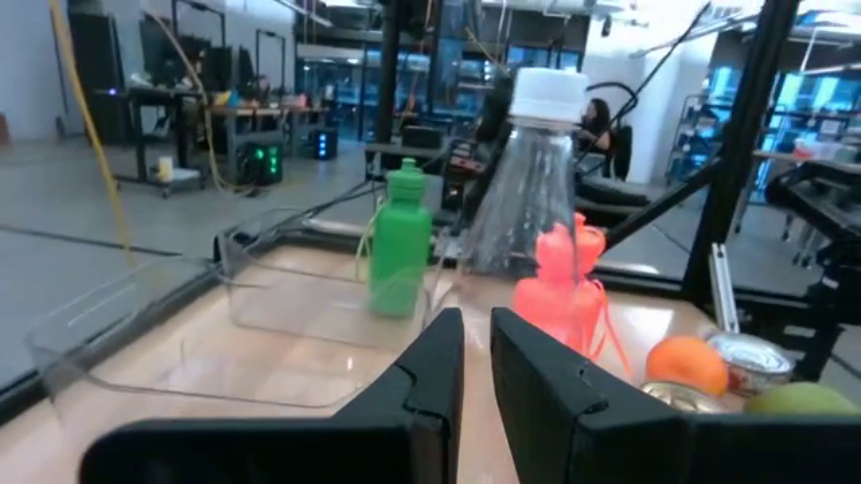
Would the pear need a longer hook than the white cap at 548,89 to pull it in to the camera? yes
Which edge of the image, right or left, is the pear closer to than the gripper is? right
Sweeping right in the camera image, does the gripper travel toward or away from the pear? toward
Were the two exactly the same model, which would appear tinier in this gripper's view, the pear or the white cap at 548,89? the pear
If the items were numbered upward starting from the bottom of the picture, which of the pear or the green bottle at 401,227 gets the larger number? the green bottle
